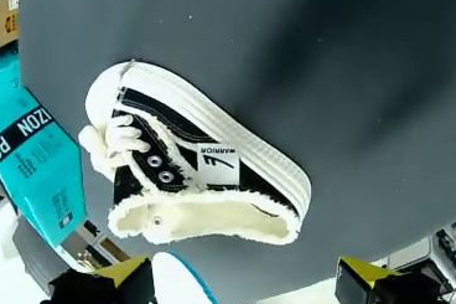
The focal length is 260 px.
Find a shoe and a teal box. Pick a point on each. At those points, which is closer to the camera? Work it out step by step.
Shoe: pixel (191, 174), depth ≈ 19.3 cm
Teal box: pixel (34, 155), depth ≈ 36.1 cm
Depths: 19.3 < 36.1
Answer: shoe
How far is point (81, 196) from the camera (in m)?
0.552
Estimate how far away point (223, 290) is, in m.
0.510
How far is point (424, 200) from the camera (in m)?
0.193
